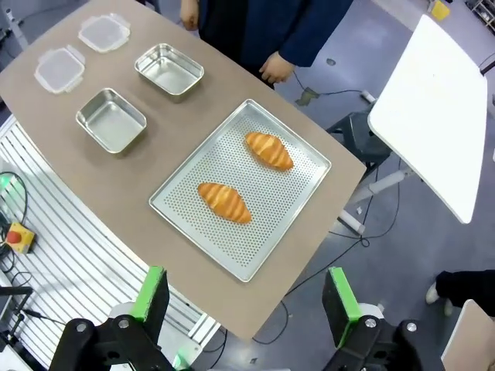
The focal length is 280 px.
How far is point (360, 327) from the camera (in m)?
0.09
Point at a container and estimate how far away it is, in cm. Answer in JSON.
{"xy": [114, 123], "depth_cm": 68.6}
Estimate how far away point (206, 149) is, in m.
0.72
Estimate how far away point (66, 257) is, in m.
0.69
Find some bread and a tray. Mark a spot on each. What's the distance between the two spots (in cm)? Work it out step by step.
Bread: at (222, 199), depth ≈ 64.2 cm
Tray: at (275, 195), depth ≈ 71.9 cm
Offset across the image ≈ 13.0 cm
Depth offset = 71.9 − 64.2 = 7.7 cm
Straight-line distance = √(offset across the image² + depth offset²) = √(13.0² + 7.7²) = 15.1 cm
